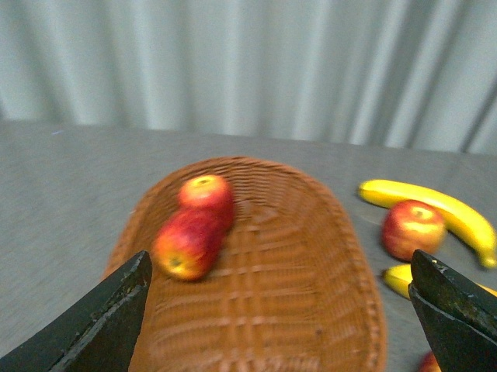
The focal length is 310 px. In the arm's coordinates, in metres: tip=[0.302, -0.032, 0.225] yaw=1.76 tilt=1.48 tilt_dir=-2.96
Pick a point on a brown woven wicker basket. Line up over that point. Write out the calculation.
Brown woven wicker basket: at (289, 301)
Where the gripper would land: below the picture
Offset right in the picture ~ 0.046 m
Offset up in the picture ~ 0.119 m
Picture right, in the arm's axes = (cos(yaw), sin(yaw)) = (cos(1.76), sin(1.76)) = (-0.188, 0.982)
Picture up, in the arm's axes = (-sin(yaw), cos(yaw)) = (-0.982, -0.188)
Move = offset right * picture right + offset up * picture up = 0.046 * (-0.188, 0.982) + 0.119 * (-0.982, -0.188) = (-0.126, 0.023) m
Target = tip + move = (0.302, -0.032) + (-0.126, 0.023) = (0.176, -0.009) m
Length of the move = sqrt((-0.126)**2 + 0.023**2) = 0.128 m
Lined up before moving (within 0.02 m)? 0.128 >= 0.02, so no
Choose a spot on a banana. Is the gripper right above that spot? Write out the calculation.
Banana: at (464, 221)
Where the gripper would land: below the picture
Offset right in the picture ~ 0.290 m
Offset up in the picture ~ 0.238 m
Picture right, in the arm's axes = (cos(yaw), sin(yaw)) = (cos(1.76), sin(1.76)) = (-0.188, 0.982)
Picture up, in the arm's axes = (-sin(yaw), cos(yaw)) = (-0.982, -0.188)
Move = offset right * picture right + offset up * picture up = 0.290 * (-0.188, 0.982) + 0.238 * (-0.982, -0.188) = (-0.288, 0.240) m
Target = tip + move = (0.302, -0.032) + (-0.288, 0.240) = (0.014, 0.208) m
Length of the move = sqrt((-0.288)**2 + 0.240**2) = 0.375 m
Lined up (within 0.02 m)? 0.375 >= 0.02, so no
